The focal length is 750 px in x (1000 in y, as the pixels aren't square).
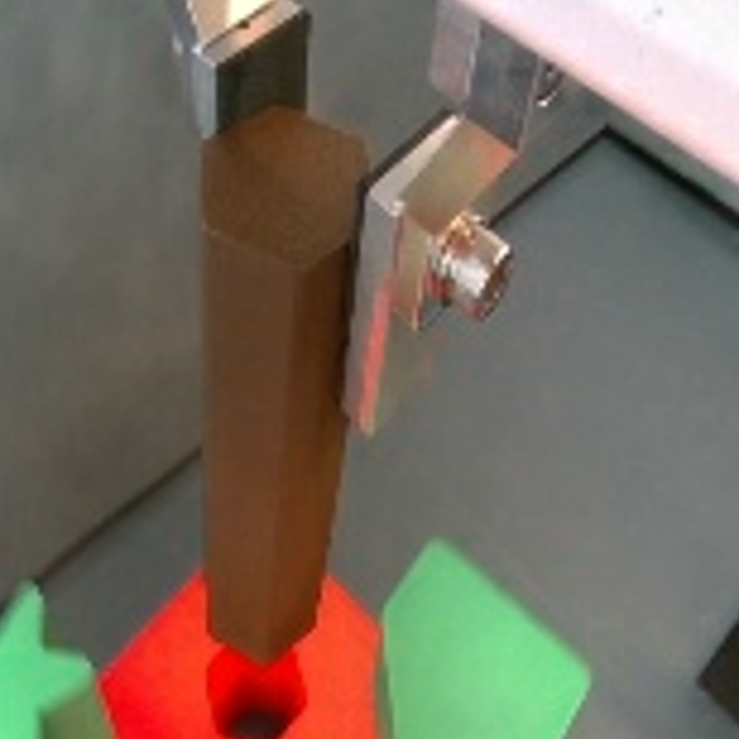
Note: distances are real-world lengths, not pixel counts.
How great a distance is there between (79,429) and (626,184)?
0.367 metres

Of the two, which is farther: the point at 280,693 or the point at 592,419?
the point at 592,419

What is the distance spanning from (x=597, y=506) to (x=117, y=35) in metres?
0.281

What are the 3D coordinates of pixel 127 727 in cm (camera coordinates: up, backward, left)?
(-9.2, -24.2, 8.2)

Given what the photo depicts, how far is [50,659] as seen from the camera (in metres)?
0.147

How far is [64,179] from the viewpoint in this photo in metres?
0.330

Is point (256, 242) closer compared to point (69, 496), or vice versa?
point (256, 242)

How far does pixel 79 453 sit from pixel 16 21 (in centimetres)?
14.5

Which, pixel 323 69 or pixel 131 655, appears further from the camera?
pixel 323 69

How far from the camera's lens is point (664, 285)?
1.536 ft

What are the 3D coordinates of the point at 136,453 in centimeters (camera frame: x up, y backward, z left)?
(-3.0, -34.4, 11.0)

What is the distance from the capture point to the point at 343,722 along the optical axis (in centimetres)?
25.1

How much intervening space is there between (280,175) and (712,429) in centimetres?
34.2

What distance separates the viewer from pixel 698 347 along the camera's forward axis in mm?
442

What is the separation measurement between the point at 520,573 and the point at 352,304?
250 millimetres

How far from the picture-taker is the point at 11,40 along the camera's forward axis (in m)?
0.319

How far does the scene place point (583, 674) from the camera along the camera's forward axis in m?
0.157

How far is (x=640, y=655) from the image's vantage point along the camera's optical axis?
1.097 ft

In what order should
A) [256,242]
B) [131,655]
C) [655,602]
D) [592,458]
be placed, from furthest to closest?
[592,458], [655,602], [131,655], [256,242]

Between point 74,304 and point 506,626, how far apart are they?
0.243 metres

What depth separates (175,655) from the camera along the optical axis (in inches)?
10.15

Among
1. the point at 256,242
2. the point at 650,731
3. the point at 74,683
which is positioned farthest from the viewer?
the point at 650,731

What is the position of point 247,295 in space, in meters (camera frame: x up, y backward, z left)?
(0.009, -0.123, 0.020)
